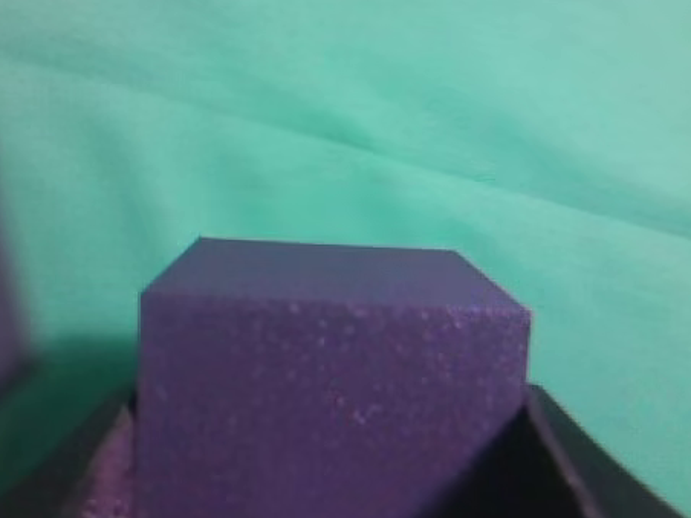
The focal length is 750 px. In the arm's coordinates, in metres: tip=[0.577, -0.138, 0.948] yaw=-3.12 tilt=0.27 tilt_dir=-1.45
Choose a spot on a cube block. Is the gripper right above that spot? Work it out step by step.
Cube block: at (324, 410)
Where the gripper would land: (320, 385)
Gap right in the picture ~ 0.001 m
Gap up in the picture ~ 0.001 m
Picture right, in the arm's axes = (cos(yaw), sin(yaw)) = (cos(-3.12), sin(-3.12)) = (-1.000, -0.022)
Picture up, in the arm's axes = (-sin(yaw), cos(yaw)) = (0.022, -1.000)
Move = gap right * picture right + gap up * picture up = 0.001 * (-1.000, -0.022) + 0.001 * (0.022, -1.000) = (-0.001, -0.001) m
New position = tip + move = (0.577, -0.138) + (-0.001, -0.001) = (0.576, -0.139) m
Distance to move = sqrt((-0.001)**2 + (-0.001)**2) = 0.001 m
Lined up (within 0.02 m)? 0.001 < 0.02, so yes
